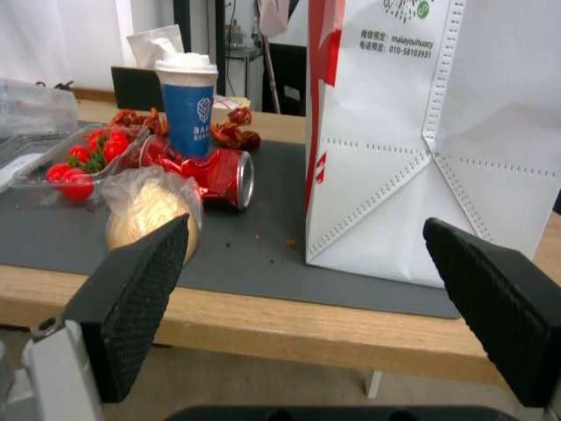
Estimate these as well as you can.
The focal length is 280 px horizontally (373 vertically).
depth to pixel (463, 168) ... 24.7 centimetres
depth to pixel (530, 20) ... 20.5 centimetres
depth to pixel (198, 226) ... 29.4 centimetres
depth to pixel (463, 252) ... 9.7 centimetres
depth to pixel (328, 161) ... 25.3 centimetres
